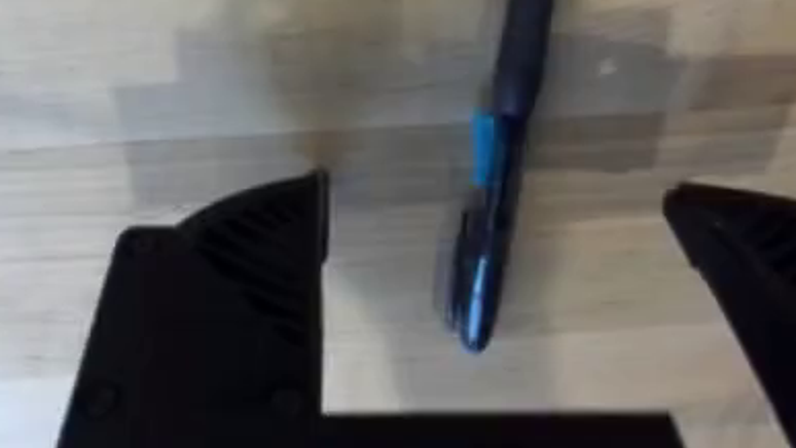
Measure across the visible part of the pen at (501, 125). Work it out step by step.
Real size ≈ 1.4 cm
Edge pixels: (473, 120), (528, 131)
Apparent size = √((528 - 473)² + (131 - 120)²) = 56 px
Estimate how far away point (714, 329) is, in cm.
25.9
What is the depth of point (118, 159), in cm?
19.5
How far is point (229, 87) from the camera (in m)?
0.187
